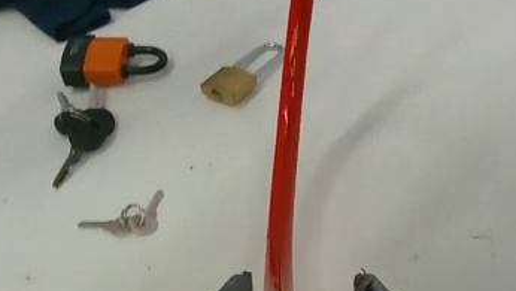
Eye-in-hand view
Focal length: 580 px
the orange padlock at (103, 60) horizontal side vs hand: left
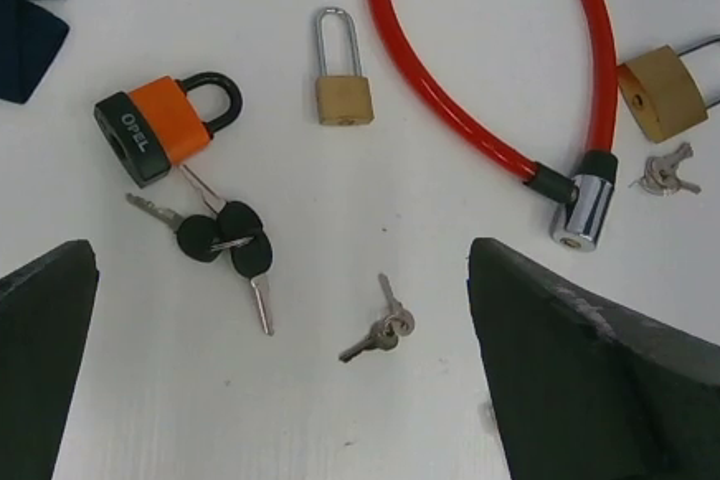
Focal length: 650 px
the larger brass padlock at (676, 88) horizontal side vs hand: right
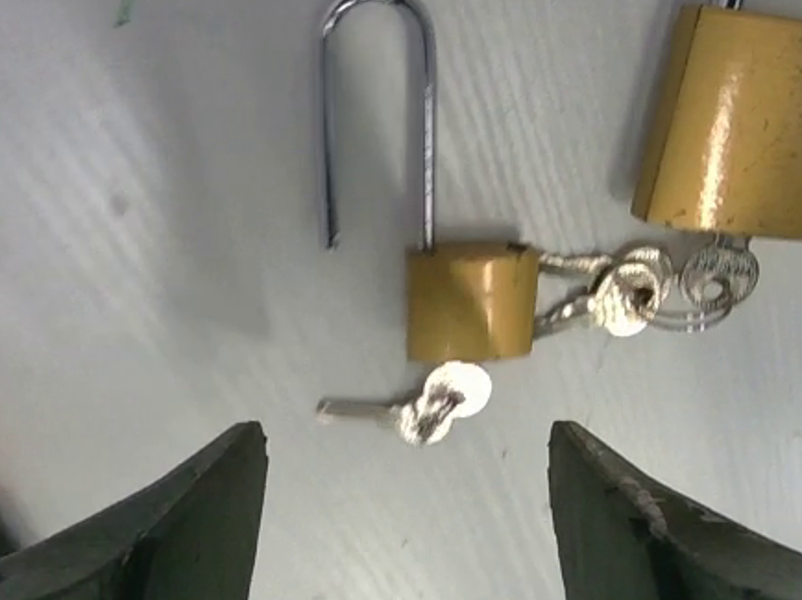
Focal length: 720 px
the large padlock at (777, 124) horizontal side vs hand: right
